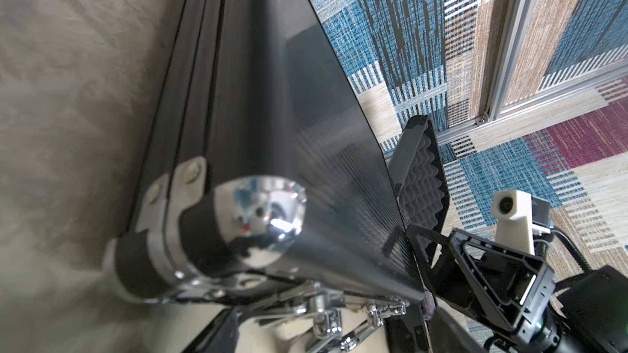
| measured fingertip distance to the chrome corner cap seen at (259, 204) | 2.4 inches |
